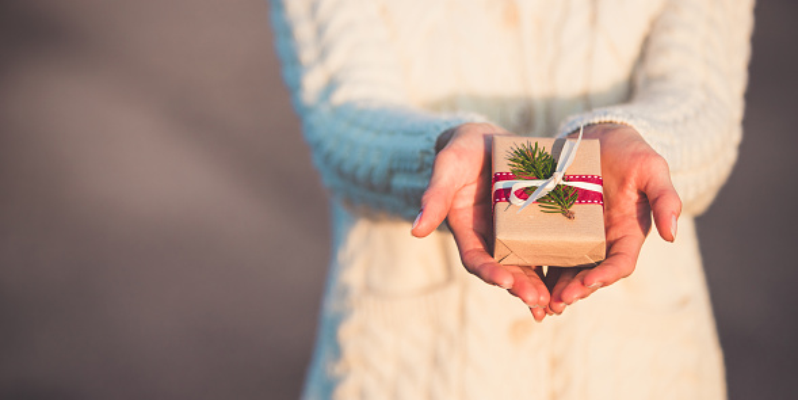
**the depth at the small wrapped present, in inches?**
Depth: 34.1 inches.

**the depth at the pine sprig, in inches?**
Depth: 34.2 inches.

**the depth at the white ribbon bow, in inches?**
Depth: 33.8 inches.

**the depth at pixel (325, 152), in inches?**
Depth: 39.6 inches.

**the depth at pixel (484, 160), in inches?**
Depth: 34.7 inches.

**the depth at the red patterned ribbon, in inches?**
Depth: 33.9 inches.

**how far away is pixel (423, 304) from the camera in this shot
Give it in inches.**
I'd estimate 39.0 inches.

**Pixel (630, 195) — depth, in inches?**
I'd estimate 33.8 inches.

